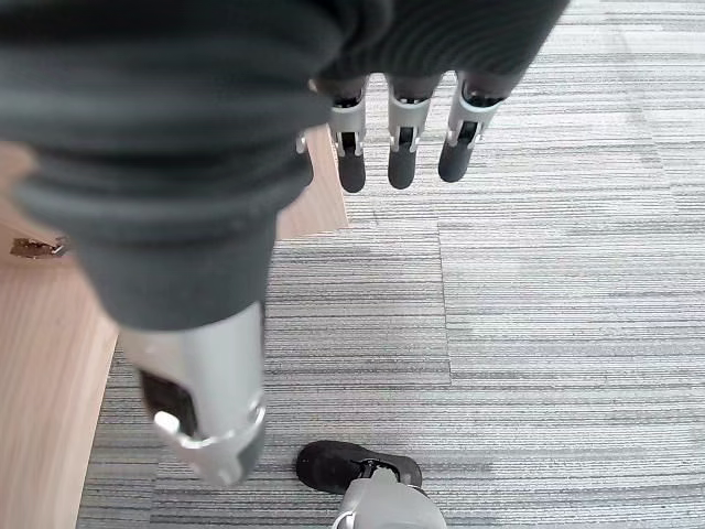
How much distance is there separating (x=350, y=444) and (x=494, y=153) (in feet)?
1.855

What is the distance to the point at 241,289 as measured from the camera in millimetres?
66

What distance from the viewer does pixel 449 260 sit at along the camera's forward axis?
0.586 m

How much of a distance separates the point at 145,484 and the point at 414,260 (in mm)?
529

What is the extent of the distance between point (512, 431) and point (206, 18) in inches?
23.21

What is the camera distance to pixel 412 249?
1.948 ft

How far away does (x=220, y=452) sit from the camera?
8.3 centimetres

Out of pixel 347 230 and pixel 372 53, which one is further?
pixel 347 230

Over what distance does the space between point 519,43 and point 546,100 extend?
777 mm

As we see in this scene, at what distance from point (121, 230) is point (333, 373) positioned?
50.5cm

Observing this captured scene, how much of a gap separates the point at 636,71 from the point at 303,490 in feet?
3.280

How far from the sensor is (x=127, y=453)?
1.690ft

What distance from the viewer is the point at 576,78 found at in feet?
2.296

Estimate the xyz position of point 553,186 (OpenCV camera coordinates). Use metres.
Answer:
(0.389, -0.169, 0.624)

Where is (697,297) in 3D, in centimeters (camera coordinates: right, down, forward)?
(58.1, 2.5, 55.3)

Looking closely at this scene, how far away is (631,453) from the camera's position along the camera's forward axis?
48.9 centimetres

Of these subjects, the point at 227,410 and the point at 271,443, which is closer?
the point at 227,410

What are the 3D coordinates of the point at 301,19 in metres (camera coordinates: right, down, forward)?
(-0.005, -0.037, 0.050)

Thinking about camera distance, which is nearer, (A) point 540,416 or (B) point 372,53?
(B) point 372,53

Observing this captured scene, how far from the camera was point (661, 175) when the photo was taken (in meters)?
0.623

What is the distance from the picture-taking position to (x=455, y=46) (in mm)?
75
